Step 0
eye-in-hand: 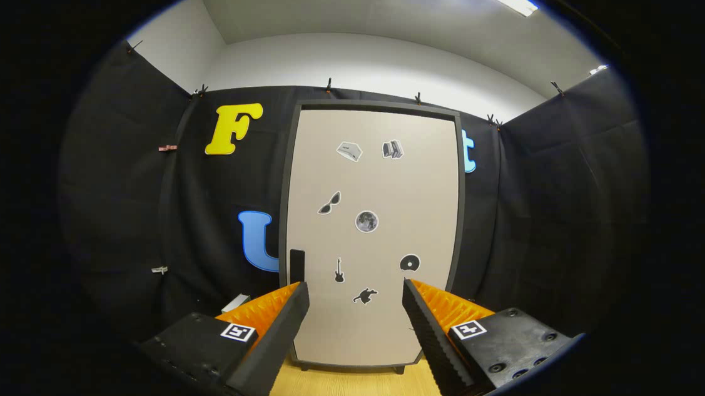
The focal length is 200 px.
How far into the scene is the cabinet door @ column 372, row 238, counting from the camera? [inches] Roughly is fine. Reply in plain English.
Around 15 inches.
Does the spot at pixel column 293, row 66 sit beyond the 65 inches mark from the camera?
no
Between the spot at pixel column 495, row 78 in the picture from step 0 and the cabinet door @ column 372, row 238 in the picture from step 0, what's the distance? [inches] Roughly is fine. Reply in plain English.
Best guess: 81 inches.
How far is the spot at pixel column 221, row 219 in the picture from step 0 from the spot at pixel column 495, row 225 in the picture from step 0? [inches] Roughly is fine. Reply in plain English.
Around 57 inches, point to point.
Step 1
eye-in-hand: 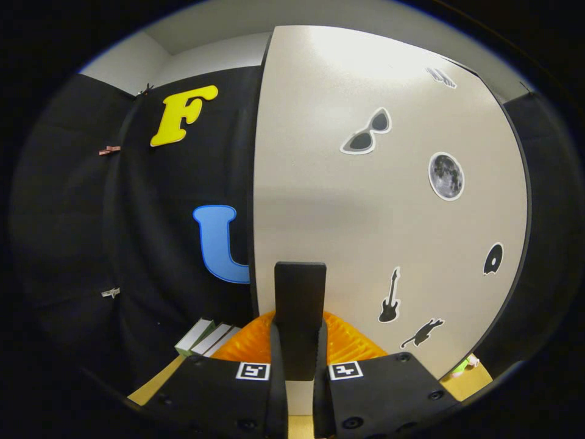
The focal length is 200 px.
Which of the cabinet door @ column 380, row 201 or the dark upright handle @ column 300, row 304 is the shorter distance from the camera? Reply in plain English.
That's the dark upright handle.
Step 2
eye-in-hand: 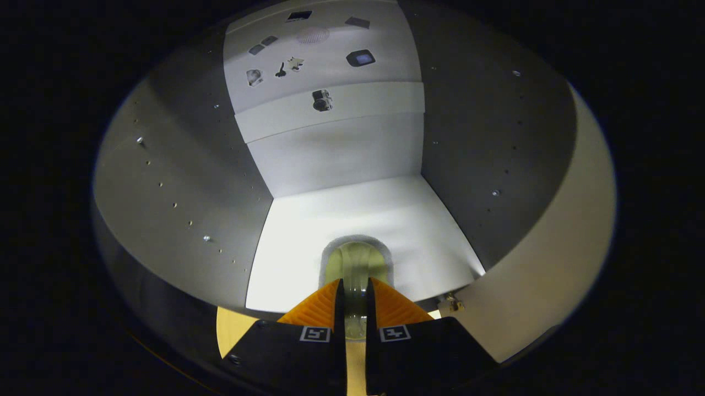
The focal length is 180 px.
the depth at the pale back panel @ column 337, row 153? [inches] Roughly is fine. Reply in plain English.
Estimated at 13 inches.
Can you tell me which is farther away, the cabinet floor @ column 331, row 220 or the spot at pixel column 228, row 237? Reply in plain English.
The cabinet floor @ column 331, row 220 is deeper.
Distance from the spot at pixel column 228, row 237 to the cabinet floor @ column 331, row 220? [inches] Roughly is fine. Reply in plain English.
They're about 7 inches apart.
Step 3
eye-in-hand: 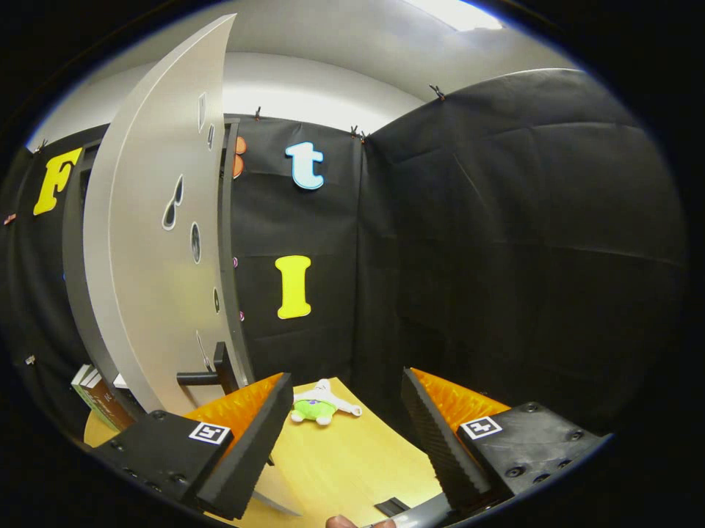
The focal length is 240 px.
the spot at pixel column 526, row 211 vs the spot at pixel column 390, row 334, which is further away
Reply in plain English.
That would be the spot at pixel column 390, row 334.
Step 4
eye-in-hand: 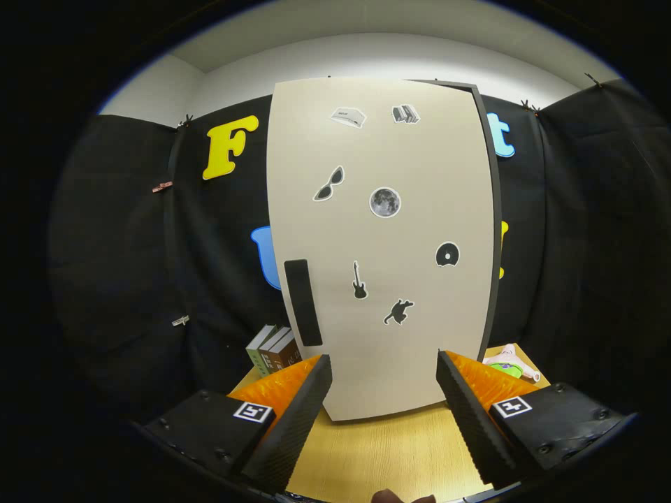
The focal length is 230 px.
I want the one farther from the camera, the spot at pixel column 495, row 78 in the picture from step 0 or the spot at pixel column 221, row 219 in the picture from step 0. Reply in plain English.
Probably the spot at pixel column 495, row 78 in the picture from step 0.
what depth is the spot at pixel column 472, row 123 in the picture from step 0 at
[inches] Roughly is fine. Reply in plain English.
The camera is 39 inches from the spot at pixel column 472, row 123 in the picture from step 0.
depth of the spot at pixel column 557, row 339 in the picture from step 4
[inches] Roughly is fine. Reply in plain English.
27 inches, roughly.
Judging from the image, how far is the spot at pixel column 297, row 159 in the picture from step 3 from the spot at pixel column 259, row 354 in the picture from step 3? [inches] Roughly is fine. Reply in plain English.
That's roughly 43 inches.
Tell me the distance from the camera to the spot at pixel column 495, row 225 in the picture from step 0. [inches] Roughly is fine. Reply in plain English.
Roughly 38 inches from the viewpoint.
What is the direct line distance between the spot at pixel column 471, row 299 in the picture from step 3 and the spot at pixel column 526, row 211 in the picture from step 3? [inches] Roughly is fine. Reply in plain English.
15 inches or so.
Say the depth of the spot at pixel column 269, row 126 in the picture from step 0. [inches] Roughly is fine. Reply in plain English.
The depth is 35 inches.
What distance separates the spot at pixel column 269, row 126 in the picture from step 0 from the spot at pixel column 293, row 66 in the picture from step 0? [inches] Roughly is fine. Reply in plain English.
It's about 25 inches.
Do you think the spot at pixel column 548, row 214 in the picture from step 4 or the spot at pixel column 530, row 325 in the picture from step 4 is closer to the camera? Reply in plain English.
Looks like the spot at pixel column 548, row 214 in the picture from step 4.
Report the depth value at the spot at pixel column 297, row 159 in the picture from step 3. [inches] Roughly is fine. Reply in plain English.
Around 41 inches.
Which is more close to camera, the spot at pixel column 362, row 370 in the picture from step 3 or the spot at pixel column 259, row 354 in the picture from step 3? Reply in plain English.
Closer: the spot at pixel column 259, row 354 in the picture from step 3
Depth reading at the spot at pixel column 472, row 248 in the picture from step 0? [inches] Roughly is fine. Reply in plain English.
Maybe 38 inches.
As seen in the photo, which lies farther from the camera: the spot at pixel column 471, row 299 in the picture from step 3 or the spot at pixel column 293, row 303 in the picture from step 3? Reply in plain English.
The spot at pixel column 293, row 303 in the picture from step 3, it's more distant.
